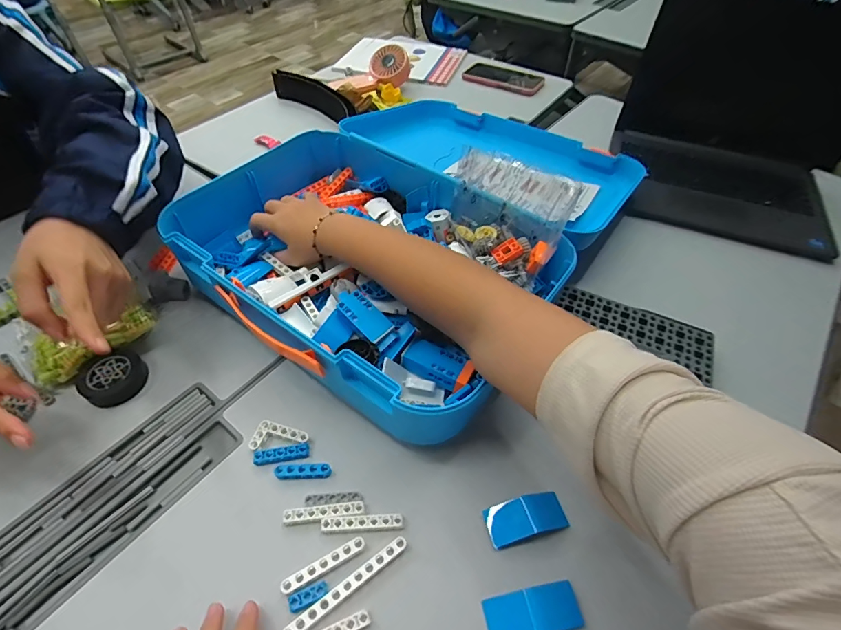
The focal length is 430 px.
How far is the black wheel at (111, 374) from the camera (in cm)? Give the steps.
Edges: (75, 379), (148, 379)
Real size ~ 7.6 cm
Size in pixels = 148 - 75 = 73 px
Depth = focal length * real size / size in pixels = 430 * 7.6 / 73 = 44.8 cm
